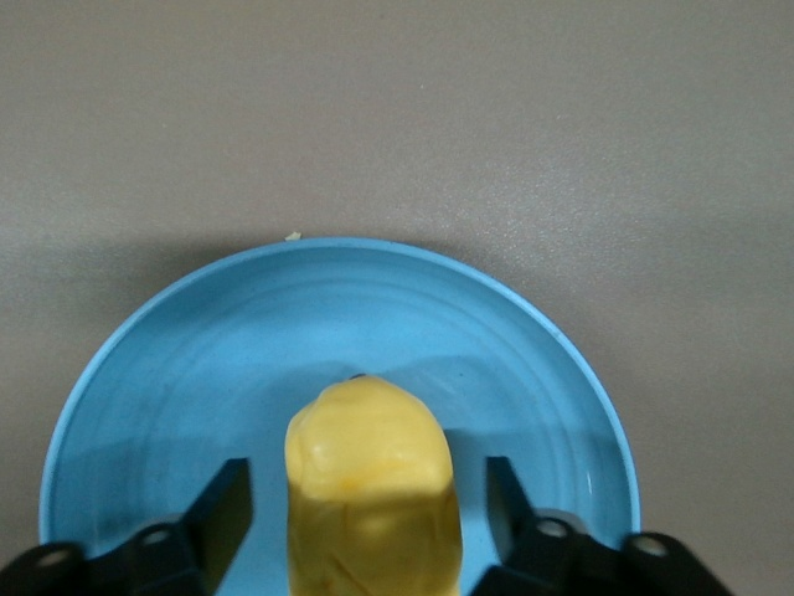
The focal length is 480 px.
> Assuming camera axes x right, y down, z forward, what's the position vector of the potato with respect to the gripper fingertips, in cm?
(0.4, -1.3, -4.2)
